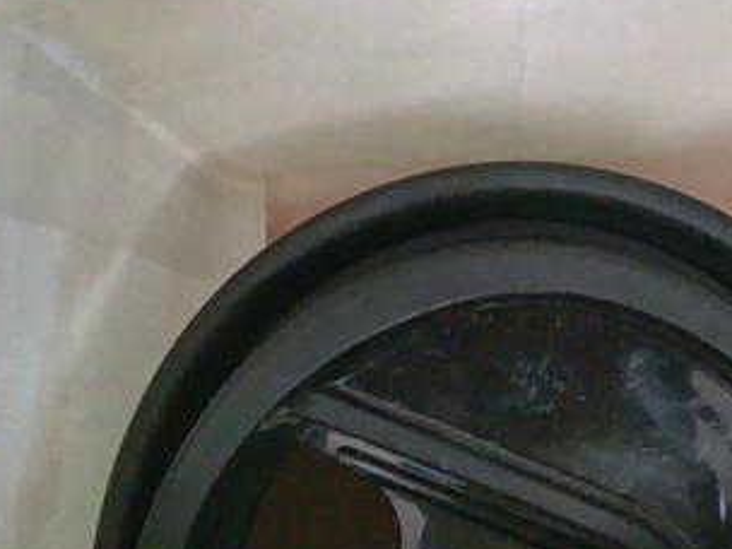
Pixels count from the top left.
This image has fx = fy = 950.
(1) what depth is the black lid seen at (x=725, y=422) at
Use meters. A rough figure will do. Number only.
Solution: 0.08
(2) i need the depth for the coffee cup seen at (x=521, y=518)
Use meters. A rough figure will do. Number only.
Solution: 0.08
(3) please estimate depth for the surface at (x=205, y=502)
Use meters. A rough figure will do. Number only.
Solution: 0.09
(4) Camera distance of the surface at (x=615, y=499) in meters? A rough figure will do. Number only.
Solution: 0.08
(5) 0.2 m: is the surface at (x=350, y=232) farther than that from the camera? Answer yes or no.
Solution: no
